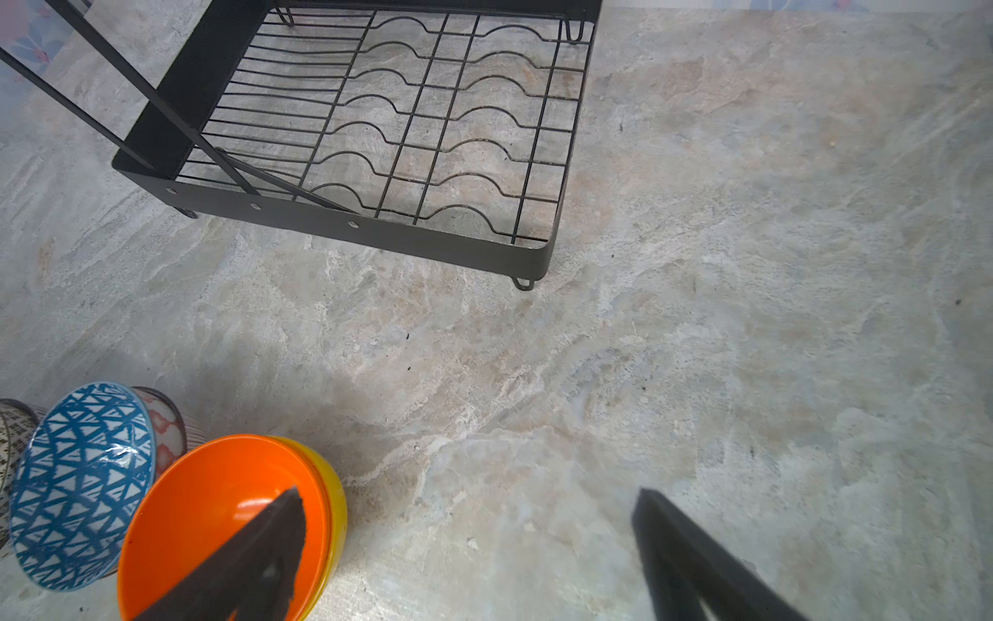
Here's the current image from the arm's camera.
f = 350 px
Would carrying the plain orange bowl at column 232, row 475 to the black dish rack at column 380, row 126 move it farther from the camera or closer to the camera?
farther
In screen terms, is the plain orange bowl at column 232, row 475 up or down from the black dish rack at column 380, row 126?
down
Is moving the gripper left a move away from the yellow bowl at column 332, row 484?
no
